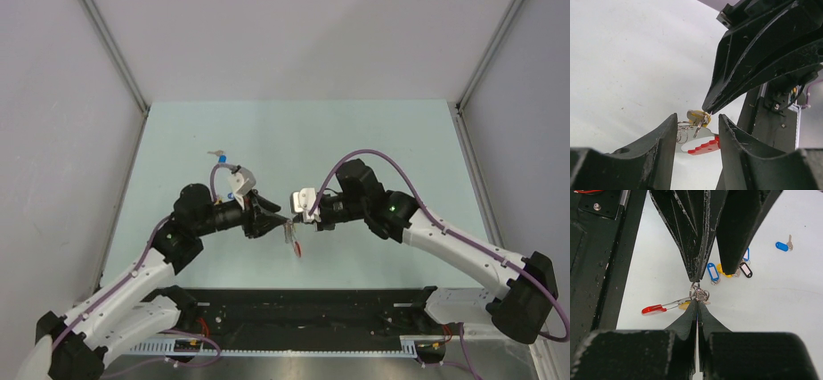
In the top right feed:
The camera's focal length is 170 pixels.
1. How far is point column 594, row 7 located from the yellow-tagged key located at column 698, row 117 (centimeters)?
The distance is about 51.4 centimeters.
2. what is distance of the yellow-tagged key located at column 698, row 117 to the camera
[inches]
I'd say 7.3 inches.
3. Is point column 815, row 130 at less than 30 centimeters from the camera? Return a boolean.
False
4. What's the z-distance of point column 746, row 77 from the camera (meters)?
Estimated at 0.151 meters.
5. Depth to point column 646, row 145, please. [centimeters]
The depth is 8.3 centimeters.
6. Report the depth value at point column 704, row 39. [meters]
It's roughly 0.558 meters from the lens.
